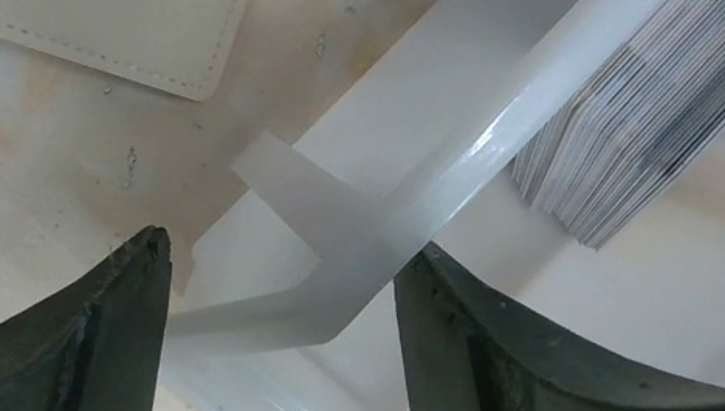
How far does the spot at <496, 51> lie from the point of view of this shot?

5.6in

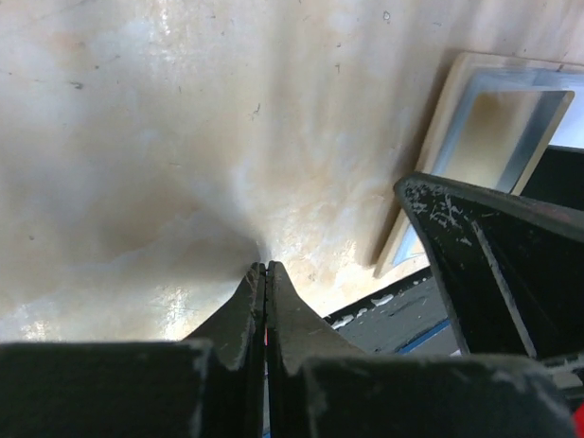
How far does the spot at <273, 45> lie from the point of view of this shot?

4.3in

